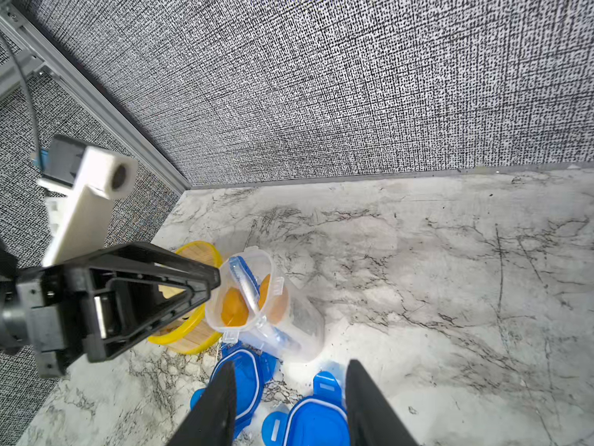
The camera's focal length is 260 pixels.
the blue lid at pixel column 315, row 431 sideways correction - 0.025 m to the right.
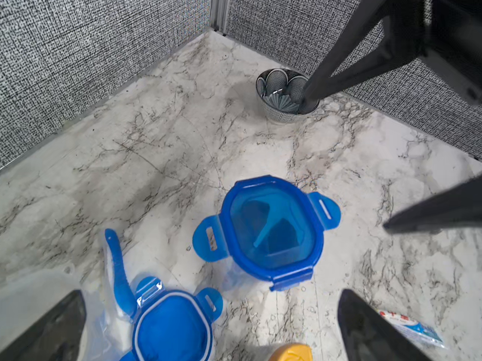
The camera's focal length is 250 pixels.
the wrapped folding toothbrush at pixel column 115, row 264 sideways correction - 0.107 m to the left.
